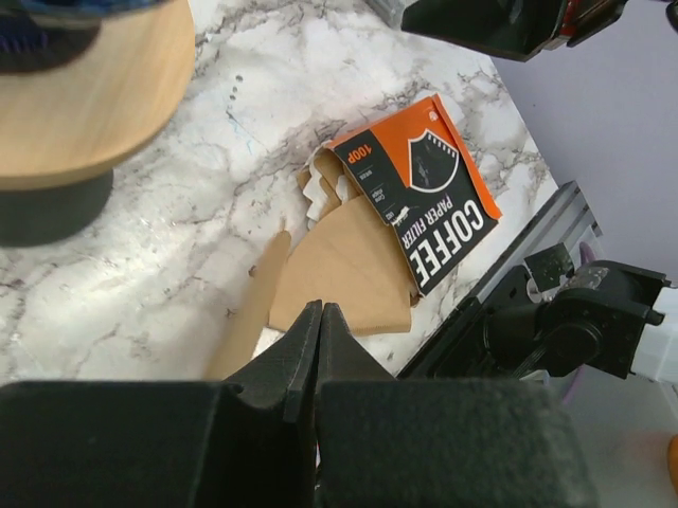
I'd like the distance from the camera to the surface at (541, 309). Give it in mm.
365mm.
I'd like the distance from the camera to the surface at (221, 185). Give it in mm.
300mm.
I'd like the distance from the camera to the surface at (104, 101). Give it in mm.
129mm.
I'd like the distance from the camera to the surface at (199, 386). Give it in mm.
33mm.
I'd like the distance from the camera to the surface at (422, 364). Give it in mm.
371mm.
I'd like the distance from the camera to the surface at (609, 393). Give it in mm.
535mm.
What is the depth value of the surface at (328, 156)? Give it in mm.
327mm.
